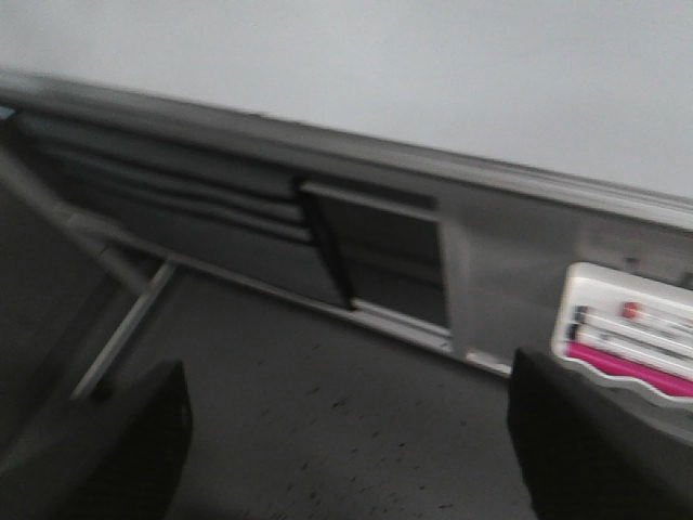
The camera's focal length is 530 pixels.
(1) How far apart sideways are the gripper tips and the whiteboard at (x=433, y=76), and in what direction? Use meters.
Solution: right: 0.05
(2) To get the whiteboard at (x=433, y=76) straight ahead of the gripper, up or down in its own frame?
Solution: up
